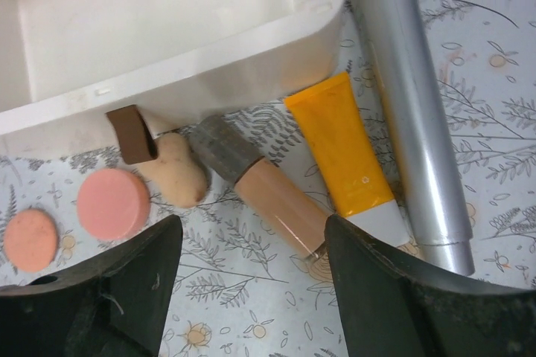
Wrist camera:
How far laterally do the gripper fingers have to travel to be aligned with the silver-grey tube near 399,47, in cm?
8.4 cm right
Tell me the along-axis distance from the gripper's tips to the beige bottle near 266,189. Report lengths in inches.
approx. 1.8 in
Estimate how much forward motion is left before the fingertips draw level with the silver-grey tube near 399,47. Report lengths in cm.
approx. 9.6 cm
